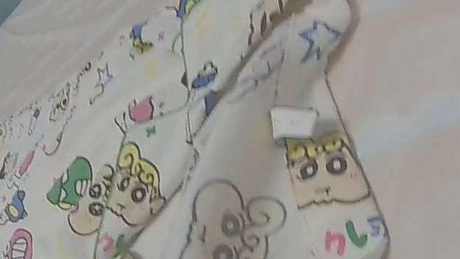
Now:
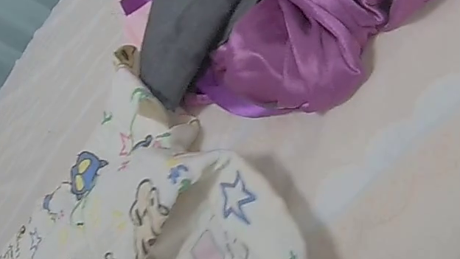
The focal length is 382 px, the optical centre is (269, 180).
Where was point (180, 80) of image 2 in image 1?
out of view
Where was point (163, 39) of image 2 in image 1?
out of view
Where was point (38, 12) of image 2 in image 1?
out of view
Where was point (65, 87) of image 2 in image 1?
out of view
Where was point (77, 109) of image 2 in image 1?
out of view
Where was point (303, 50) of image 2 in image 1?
out of view
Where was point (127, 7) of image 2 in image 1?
out of view
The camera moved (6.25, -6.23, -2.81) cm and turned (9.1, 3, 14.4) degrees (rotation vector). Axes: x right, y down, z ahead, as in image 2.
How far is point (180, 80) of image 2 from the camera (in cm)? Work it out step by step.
In image 1: out of view, so can't triangulate
Depth ≈ 22.6 cm
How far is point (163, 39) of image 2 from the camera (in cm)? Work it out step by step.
In image 1: out of view, so can't triangulate
Depth ≈ 22.0 cm
